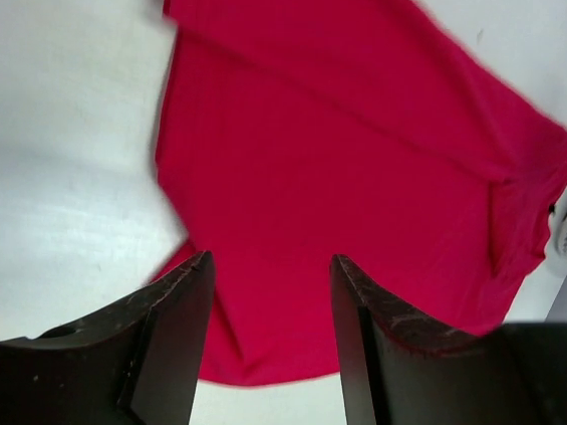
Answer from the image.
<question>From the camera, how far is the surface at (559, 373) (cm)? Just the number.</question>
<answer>3.2</answer>
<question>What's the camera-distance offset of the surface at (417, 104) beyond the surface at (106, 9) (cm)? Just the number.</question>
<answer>14.5</answer>
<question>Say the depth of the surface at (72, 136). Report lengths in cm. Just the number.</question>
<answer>19.9</answer>
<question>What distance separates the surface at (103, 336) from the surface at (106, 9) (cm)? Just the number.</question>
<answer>17.7</answer>
